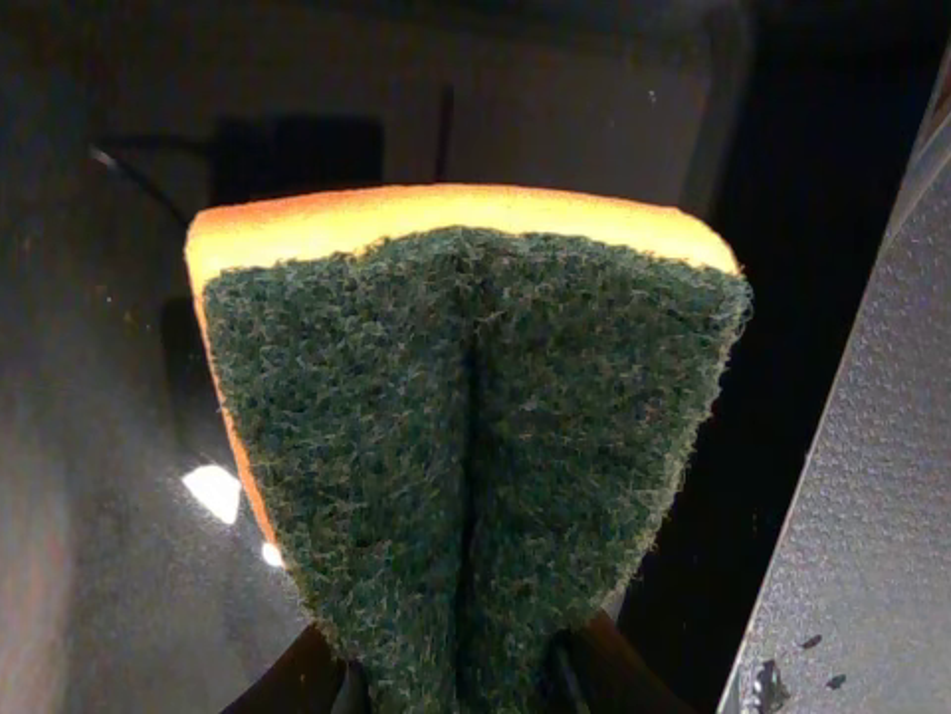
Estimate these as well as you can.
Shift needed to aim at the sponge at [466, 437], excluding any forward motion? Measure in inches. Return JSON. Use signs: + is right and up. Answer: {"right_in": 0.1, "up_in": 1.4}
